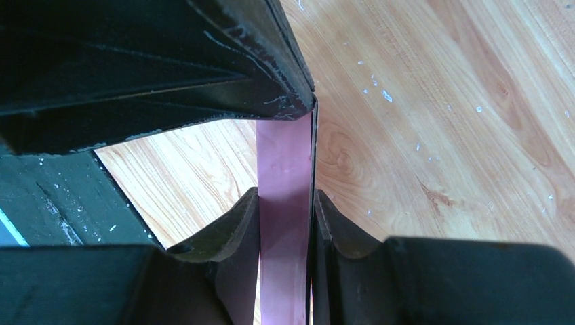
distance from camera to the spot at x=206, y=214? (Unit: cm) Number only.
22.9

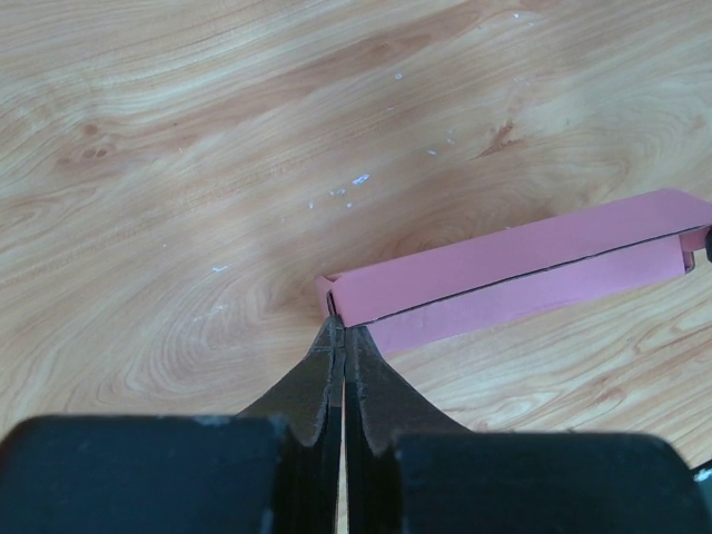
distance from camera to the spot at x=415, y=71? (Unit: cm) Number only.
23.5

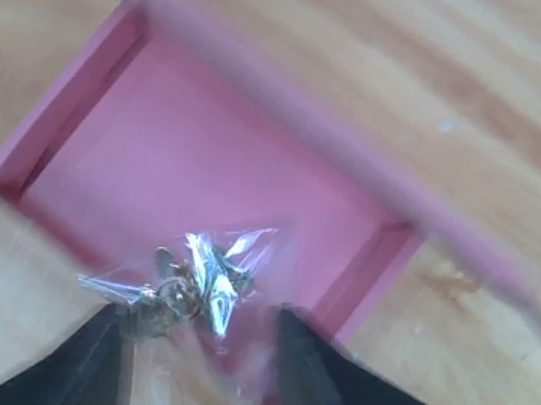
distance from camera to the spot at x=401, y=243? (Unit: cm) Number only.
24.5

